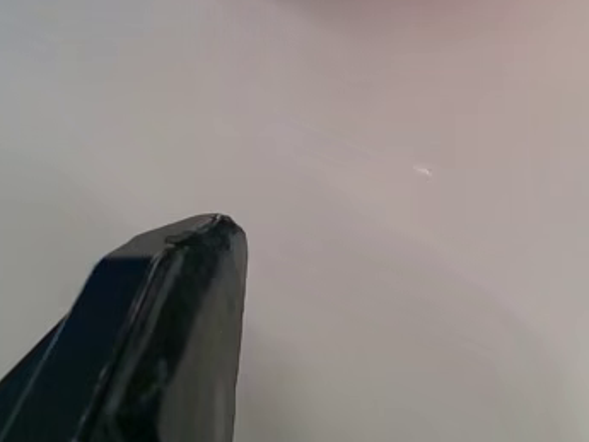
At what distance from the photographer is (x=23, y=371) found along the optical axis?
6.5cm

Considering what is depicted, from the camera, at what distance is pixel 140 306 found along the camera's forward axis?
6.7 centimetres

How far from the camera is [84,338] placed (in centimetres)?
6.5

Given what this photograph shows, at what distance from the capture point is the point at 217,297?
8.3 centimetres

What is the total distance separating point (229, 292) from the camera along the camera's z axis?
91 millimetres
